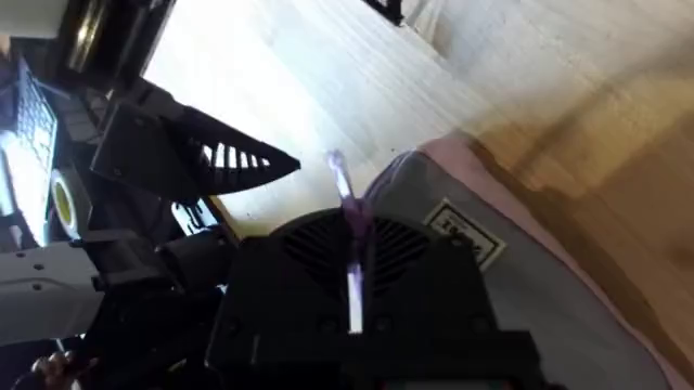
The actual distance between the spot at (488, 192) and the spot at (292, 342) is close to 15.3 cm.
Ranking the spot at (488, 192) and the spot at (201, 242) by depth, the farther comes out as the spot at (201, 242).
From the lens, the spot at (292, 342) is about 10.4 cm away.
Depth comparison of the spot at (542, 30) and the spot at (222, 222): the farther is the spot at (222, 222).
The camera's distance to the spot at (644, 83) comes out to 19.1 cm.
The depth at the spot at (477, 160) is 23.1 cm.
